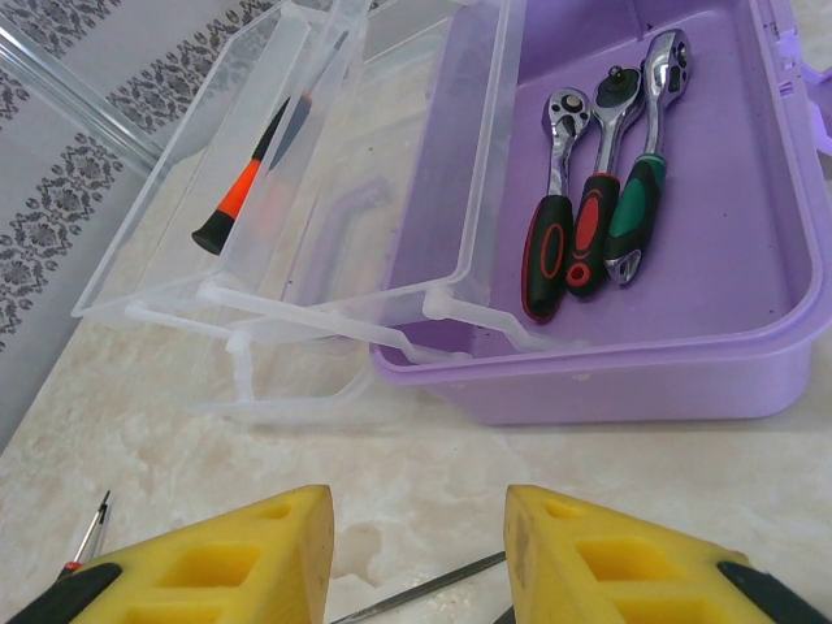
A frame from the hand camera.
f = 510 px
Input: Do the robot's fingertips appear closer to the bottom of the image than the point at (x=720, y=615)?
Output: No.
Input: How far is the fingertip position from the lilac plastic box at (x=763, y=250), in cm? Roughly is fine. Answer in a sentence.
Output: The lilac plastic box at (x=763, y=250) lies roughly 20 cm from the fingertips.
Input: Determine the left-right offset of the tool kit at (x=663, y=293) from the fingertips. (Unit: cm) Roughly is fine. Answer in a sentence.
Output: Measured sideways from the fingers, the position of the tool kit at (x=663, y=293) is 11 cm right.
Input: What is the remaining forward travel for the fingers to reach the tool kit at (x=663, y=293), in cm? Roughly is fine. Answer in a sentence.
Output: For the fingertips to be even with the tool kit at (x=663, y=293), the arm must advance 14 cm.
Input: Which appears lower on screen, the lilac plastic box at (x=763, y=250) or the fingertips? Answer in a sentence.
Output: In the image, the fingertips appear lower than the lilac plastic box at (x=763, y=250).
